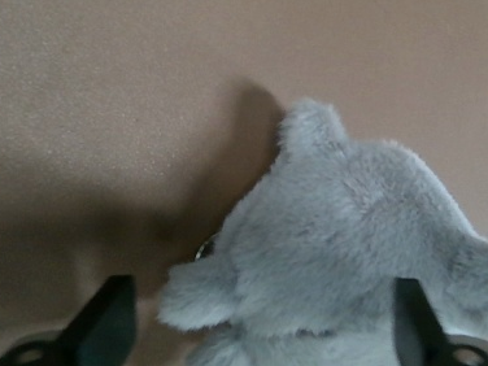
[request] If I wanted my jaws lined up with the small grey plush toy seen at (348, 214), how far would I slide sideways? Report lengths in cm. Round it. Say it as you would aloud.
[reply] Three centimetres right
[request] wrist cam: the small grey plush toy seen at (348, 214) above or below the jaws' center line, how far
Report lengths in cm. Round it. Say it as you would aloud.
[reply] Three centimetres up
